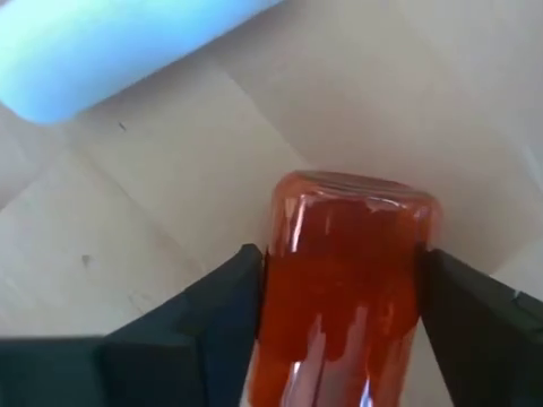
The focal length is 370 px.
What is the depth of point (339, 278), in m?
0.093
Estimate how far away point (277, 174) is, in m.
0.106
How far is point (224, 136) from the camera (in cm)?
10.5
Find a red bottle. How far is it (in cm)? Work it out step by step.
Pixel: (354, 222)
Edge pixels: (266, 286), (415, 304)
Span in the image = sqrt((415 - 266)^2 + (304 - 286)^2) = 150 px
True span ≈ 3.9 cm
Distance from the camera = focal length * true span / span in the image = 370 * 3.9 / 150 = 9.6 cm
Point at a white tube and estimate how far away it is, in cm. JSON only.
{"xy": [57, 52], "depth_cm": 8.0}
